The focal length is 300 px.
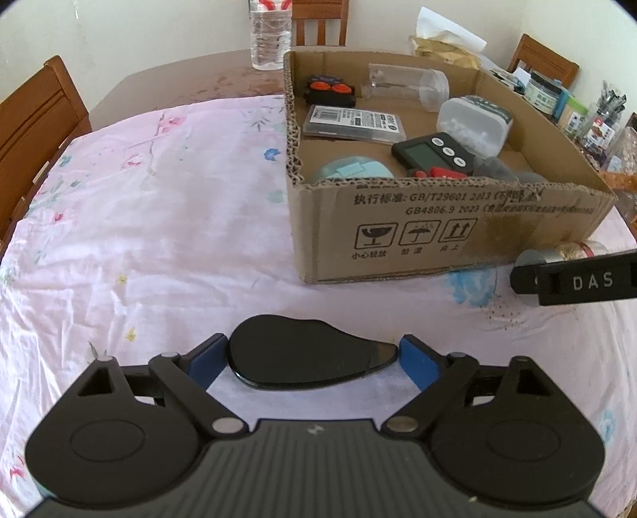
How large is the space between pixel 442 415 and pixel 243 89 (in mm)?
417

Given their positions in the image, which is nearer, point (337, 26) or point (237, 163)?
point (237, 163)

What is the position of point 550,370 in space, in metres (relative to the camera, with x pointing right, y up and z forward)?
(0.157, -0.068, 0.143)

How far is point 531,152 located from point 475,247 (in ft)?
0.59

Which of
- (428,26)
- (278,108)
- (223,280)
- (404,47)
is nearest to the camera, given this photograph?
(223,280)

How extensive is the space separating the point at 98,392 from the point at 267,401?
0.09 m

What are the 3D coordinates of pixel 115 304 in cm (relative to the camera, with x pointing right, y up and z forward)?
(-12.8, -2.3, 15.8)

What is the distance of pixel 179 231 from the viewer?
19.2 centimetres

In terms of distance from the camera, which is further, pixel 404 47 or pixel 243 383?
pixel 404 47

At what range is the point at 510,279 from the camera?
0.538 feet

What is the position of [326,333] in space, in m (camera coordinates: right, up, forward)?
(0.005, -0.032, 0.144)

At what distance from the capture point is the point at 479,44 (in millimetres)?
335

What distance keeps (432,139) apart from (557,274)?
16.3cm

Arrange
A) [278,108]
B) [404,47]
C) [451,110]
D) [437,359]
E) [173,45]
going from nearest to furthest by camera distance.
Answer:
[437,359], [451,110], [278,108], [173,45], [404,47]

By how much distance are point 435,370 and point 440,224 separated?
0.240ft

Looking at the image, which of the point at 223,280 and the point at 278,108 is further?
the point at 278,108

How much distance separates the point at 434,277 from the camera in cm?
18.0

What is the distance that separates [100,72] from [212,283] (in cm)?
137.5

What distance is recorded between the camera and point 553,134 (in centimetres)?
19.2

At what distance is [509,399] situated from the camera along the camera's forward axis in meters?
0.06

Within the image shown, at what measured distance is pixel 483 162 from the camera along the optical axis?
0.17 meters

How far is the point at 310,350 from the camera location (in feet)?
0.45

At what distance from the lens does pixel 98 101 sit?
3.009 feet
